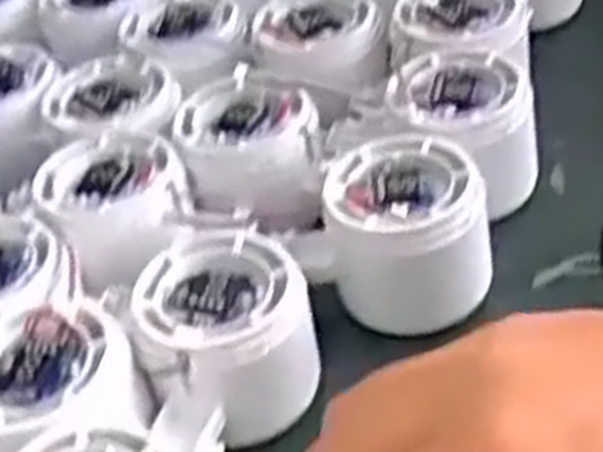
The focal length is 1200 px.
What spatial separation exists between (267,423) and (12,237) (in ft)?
0.396

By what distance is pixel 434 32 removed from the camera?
50.4 centimetres

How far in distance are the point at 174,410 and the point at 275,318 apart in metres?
0.048

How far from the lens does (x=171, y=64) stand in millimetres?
524

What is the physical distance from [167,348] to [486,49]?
0.621 feet

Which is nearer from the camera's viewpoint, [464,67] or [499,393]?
[499,393]

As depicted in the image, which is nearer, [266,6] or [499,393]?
[499,393]

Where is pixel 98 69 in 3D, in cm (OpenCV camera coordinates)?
(-8.9, -6.8, 52.7)

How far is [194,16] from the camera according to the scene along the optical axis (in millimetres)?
554

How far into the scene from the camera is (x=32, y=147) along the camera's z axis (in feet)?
1.647

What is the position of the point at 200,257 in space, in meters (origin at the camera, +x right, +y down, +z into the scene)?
(-0.035, 0.011, 0.417)

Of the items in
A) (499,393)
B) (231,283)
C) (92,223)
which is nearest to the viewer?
(499,393)

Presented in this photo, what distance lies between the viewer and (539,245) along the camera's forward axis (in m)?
0.468

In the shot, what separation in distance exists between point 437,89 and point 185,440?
17.2 cm

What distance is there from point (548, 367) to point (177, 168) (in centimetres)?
23.1

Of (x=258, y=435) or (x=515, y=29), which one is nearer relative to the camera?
(x=258, y=435)

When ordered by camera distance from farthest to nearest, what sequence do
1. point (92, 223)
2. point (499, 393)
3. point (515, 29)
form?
point (515, 29), point (92, 223), point (499, 393)

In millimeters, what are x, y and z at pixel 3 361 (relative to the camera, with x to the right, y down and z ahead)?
(-96, 44, 396)

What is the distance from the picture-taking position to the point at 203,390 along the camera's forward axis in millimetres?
396

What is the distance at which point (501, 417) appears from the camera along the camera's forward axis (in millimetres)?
254

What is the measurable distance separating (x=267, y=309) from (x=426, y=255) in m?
0.060

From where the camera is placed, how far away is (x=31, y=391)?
38.3cm

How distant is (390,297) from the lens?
1.400 ft
